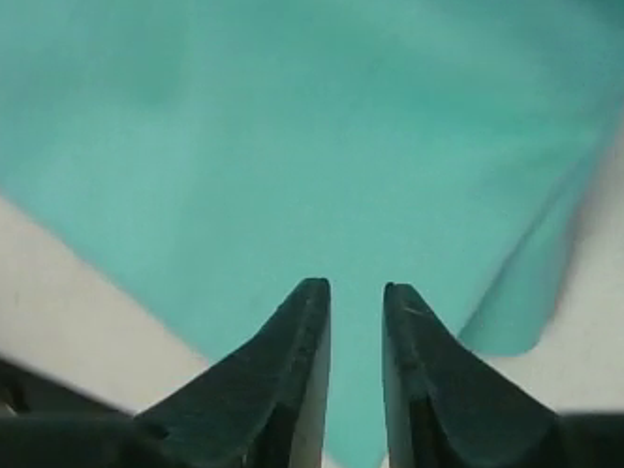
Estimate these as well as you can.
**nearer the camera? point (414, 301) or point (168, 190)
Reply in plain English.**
Point (414, 301) is nearer.

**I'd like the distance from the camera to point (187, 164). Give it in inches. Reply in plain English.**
Approximately 11.9 inches.

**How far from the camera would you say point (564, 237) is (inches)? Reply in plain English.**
Approximately 9.5 inches.

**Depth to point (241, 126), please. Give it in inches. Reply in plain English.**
Estimated at 10.8 inches.

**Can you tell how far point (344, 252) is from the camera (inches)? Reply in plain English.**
11.2 inches or so.

